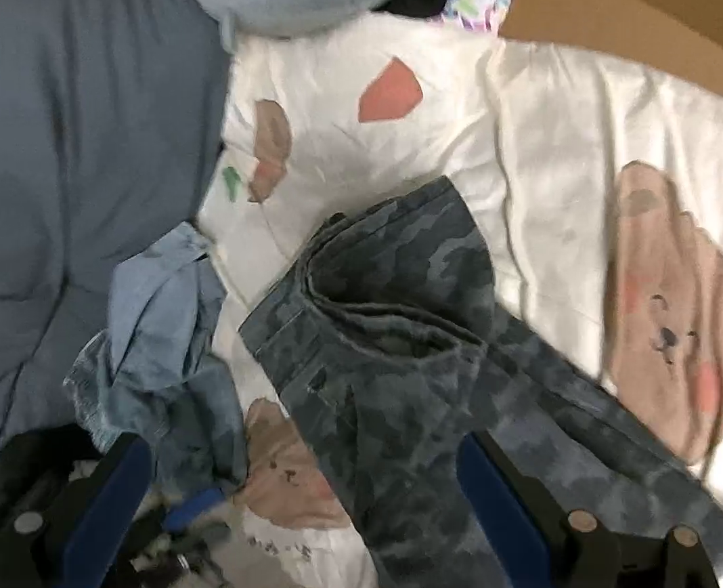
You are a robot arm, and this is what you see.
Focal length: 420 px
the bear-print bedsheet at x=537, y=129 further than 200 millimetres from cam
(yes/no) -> yes
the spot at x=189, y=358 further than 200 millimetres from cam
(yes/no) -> yes
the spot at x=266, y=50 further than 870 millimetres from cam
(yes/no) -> no
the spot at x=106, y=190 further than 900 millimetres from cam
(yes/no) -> no
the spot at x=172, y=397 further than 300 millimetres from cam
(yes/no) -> yes
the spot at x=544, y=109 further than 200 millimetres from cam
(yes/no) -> yes
